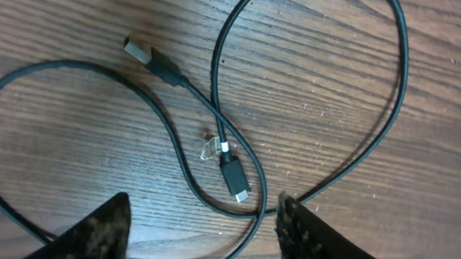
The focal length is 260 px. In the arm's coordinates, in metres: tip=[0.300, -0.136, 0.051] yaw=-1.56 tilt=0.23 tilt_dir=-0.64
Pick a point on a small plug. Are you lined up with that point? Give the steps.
Small plug: at (156, 62)
Where the gripper would land: (190, 144)
Offset right in the picture ≈ -0.017 m
Offset up in the picture ≈ 0.048 m
Picture right, in the arm's axes = (cos(yaw), sin(yaw)) = (cos(-1.56), sin(-1.56)) = (0.011, -1.000)
Picture up, in the arm's axes = (-sin(yaw), cos(yaw)) = (1.000, 0.011)
Move = offset right * picture right + offset up * picture up = -0.017 * (0.011, -1.000) + 0.048 * (1.000, 0.011) = (0.048, 0.018) m
Goal = tip + move = (0.300, -0.136) + (0.048, 0.018) = (0.348, -0.118) m
Length of the move = sqrt(0.048^2 + 0.018^2) = 0.051 m
Lined up (within 0.02 m)? 0.051 >= 0.02, so no
